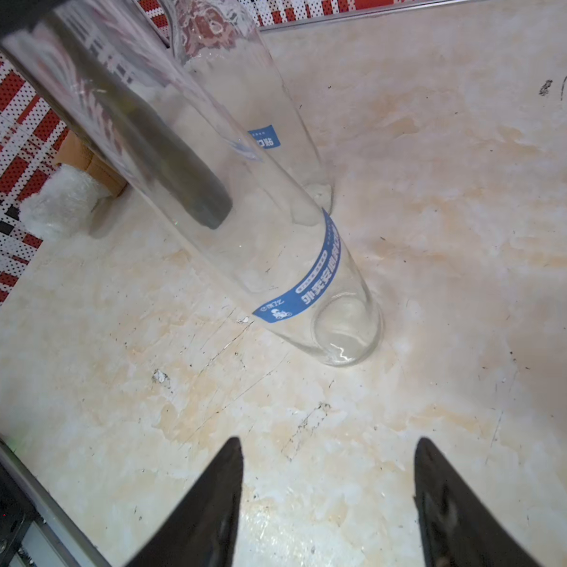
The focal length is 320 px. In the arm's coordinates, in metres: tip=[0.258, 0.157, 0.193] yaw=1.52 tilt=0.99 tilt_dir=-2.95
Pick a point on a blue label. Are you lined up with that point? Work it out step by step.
Blue label: pixel (315, 278)
Going straight down, the gripper lands at: (404, 461)
Error right in the picture ≈ -0.022 m
Error up in the picture ≈ 0.085 m
Picture right, in the arm's axes = (cos(yaw), sin(yaw)) = (cos(1.52), sin(1.52)) = (0.051, 0.999)
Picture up, in the arm's axes = (-sin(yaw), cos(yaw)) = (-0.999, 0.051)
Move = error right · picture right + error up · picture up = -0.022 · (0.051, 0.999) + 0.085 · (-0.999, 0.051) = (-0.086, -0.018) m
Target = tip + move = (0.258, 0.157) + (-0.086, -0.018) = (0.172, 0.139) m
Length of the move = √((-0.086)² + (-0.018)²) = 0.088 m
Lined up (within 0.02 m)? 0.088 ≥ 0.02, so no
